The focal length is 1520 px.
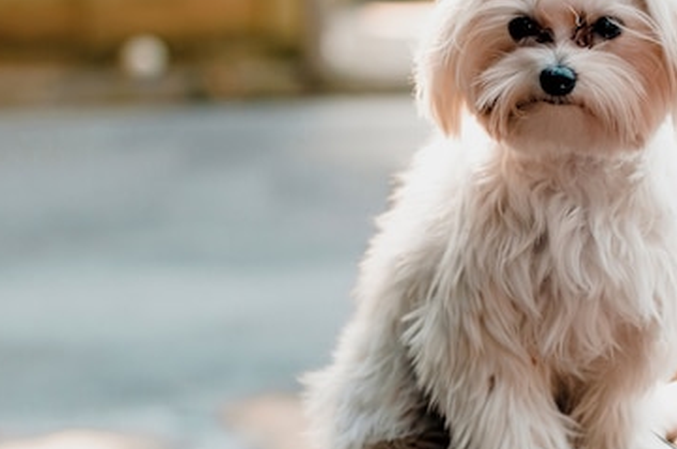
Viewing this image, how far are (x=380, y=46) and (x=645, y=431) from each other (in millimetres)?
15928

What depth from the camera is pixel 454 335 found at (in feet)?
10.3

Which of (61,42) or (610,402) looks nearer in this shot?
(610,402)

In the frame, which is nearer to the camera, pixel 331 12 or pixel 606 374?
pixel 606 374

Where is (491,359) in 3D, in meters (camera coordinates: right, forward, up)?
(0.31, 3.13, -0.28)

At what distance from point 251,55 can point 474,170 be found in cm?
1460

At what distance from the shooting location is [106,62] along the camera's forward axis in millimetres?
17716

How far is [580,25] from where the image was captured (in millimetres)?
2942

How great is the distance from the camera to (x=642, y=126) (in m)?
2.97

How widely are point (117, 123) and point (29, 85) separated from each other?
9.54 ft

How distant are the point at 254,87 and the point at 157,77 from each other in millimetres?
1487

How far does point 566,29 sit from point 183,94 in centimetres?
1187

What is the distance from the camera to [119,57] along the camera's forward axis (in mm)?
17732

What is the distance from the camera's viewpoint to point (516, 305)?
122 inches

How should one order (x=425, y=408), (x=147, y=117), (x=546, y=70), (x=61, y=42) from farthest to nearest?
(x=61, y=42) > (x=147, y=117) > (x=425, y=408) > (x=546, y=70)

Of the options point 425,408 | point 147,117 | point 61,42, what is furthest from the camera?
point 61,42

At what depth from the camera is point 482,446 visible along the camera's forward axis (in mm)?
3189

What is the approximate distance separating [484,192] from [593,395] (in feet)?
1.65

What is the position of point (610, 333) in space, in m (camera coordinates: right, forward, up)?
(0.56, 3.12, -0.22)

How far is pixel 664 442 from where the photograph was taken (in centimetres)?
334

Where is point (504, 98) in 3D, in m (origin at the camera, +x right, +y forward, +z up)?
(0.32, 2.89, 0.24)

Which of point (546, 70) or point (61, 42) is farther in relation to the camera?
point (61, 42)

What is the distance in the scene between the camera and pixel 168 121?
1314 centimetres
